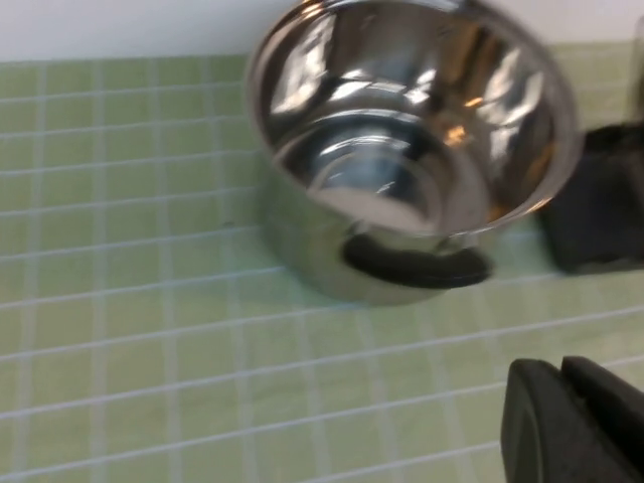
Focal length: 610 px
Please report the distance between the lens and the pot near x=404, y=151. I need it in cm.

56.3cm.

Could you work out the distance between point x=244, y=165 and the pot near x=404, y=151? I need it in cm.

14.8cm.

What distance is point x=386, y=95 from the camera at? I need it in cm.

55.2cm.

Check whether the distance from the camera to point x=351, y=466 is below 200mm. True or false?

False.

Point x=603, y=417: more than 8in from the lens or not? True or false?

False.

